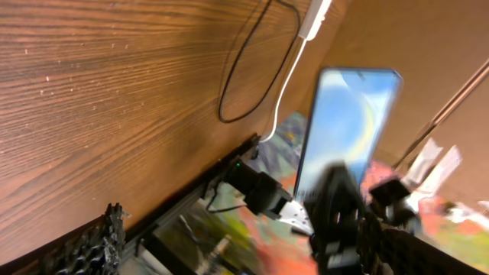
Find: distance between gripper tips and the phone at (355, 91). [cm] Tell me briefly. Answer: 17.9 cm in a straight line.
